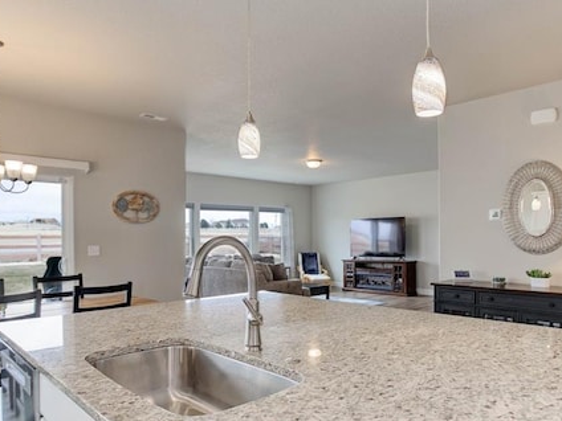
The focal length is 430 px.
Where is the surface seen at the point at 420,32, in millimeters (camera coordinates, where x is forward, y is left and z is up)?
(2751, -904, 1142)

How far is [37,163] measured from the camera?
168 inches

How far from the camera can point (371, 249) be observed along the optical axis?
30.3ft

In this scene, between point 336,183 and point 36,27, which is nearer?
point 36,27

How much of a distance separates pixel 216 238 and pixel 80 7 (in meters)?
1.89

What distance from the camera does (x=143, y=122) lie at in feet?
16.5

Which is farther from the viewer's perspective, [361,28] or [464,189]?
[464,189]

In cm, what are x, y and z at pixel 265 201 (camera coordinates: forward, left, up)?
(1007, 32, 19)

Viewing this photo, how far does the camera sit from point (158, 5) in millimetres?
2564

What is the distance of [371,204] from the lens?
9593 mm

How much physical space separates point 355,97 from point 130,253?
2.93 metres

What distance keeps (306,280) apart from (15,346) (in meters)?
7.18

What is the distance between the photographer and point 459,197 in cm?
421

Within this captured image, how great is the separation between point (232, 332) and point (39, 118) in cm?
375

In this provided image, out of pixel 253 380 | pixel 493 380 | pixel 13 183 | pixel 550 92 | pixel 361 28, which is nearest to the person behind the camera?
pixel 493 380

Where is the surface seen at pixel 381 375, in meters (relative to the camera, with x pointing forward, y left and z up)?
(1.08, -0.26, -0.43)

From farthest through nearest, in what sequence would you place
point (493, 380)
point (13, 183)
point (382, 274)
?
point (382, 274)
point (13, 183)
point (493, 380)

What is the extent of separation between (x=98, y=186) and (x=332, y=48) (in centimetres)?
295

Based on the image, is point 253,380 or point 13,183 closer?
point 253,380

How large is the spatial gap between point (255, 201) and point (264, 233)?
2.64 ft

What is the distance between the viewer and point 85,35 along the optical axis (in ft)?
9.67

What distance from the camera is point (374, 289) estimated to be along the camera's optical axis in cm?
891

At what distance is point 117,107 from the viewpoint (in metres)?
4.49
